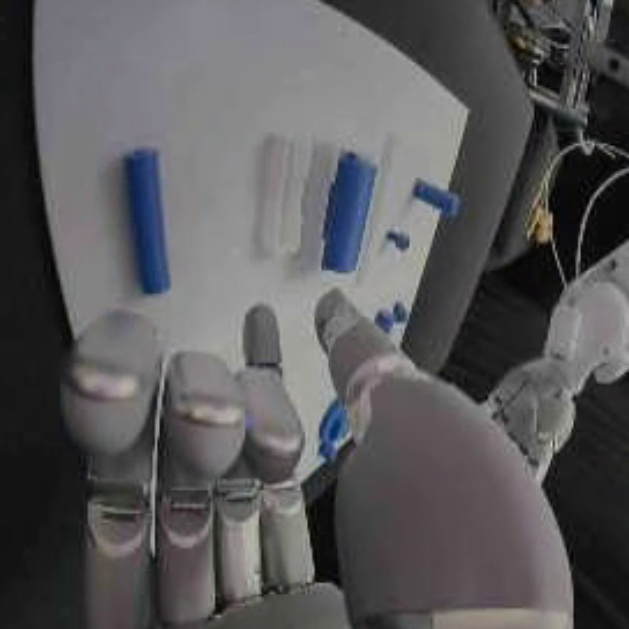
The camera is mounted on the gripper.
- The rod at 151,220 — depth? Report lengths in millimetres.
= 120
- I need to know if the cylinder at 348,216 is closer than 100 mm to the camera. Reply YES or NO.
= NO
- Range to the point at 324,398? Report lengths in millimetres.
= 331
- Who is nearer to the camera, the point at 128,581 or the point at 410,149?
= point at 128,581
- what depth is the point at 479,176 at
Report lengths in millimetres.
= 448
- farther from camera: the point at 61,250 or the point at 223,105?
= point at 223,105
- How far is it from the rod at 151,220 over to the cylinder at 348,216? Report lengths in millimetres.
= 117
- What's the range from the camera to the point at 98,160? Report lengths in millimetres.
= 108
